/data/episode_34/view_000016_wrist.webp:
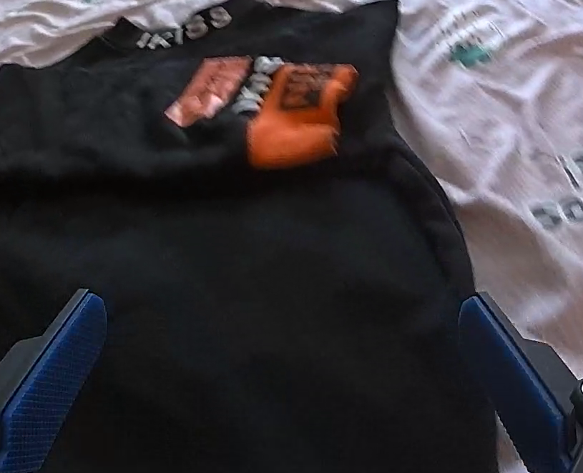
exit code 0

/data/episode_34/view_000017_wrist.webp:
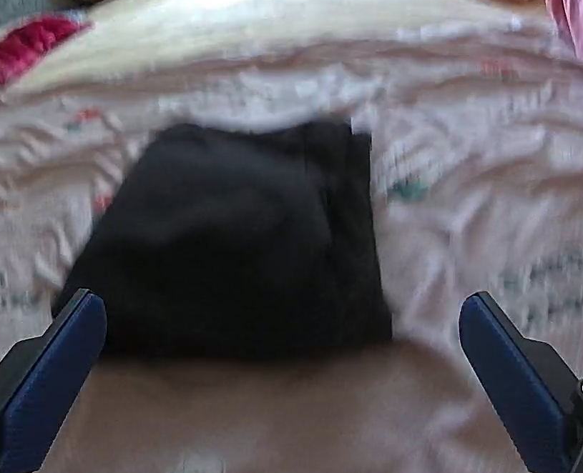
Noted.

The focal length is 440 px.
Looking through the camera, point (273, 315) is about 233 mm away.
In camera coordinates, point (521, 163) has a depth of 347 mm.
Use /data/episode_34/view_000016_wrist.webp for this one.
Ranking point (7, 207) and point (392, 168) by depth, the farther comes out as point (7, 207).
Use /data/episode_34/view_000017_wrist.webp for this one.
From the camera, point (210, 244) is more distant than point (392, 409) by 45 mm.
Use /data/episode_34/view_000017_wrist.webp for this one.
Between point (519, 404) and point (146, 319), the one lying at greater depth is point (146, 319).
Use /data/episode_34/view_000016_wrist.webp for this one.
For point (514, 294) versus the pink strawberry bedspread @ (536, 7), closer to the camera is point (514, 294).
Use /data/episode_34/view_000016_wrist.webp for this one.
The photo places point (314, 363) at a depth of 175 mm.
